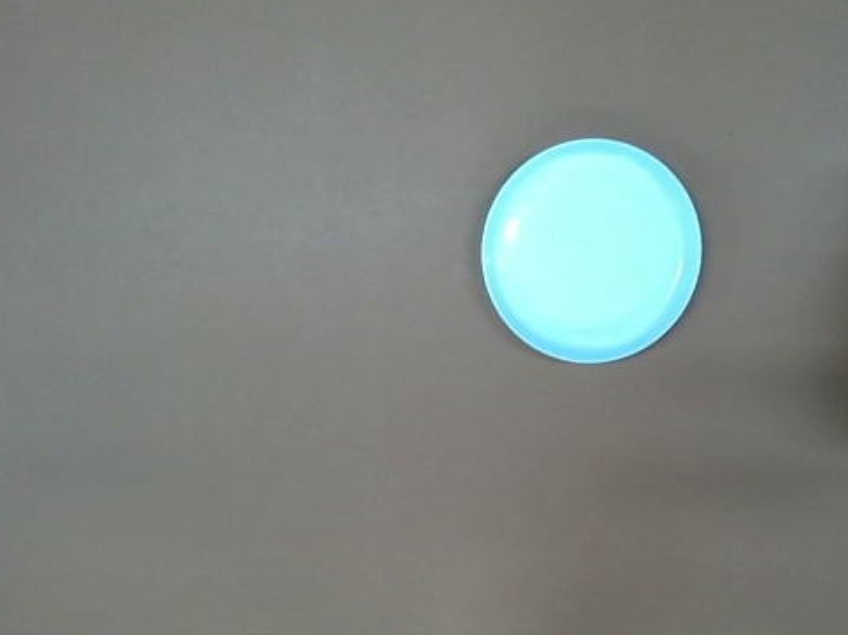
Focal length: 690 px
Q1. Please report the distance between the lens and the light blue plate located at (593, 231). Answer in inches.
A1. approx. 23.2 inches

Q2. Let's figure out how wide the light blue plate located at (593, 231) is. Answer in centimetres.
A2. approx. 18.5 centimetres

